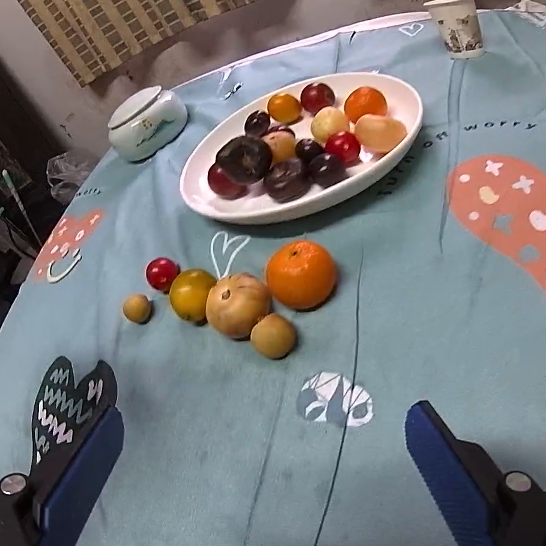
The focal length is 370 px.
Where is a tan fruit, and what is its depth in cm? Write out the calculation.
Pixel: (273, 336)
Edges: (258, 352), (289, 321)
Apparent size = sqrt((289 - 258)^2 + (352 - 321)^2) = 44 px
True size ≈ 2.7 cm
Distance = focal length * true size / apparent size = 370 * 2.7 / 44 = 22.7 cm
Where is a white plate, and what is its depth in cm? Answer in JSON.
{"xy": [399, 89], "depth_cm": 30.8}
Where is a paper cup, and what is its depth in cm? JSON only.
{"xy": [453, 14], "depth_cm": 29.7}
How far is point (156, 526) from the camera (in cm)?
19.8
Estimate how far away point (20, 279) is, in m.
2.04
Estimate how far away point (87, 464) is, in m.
0.08
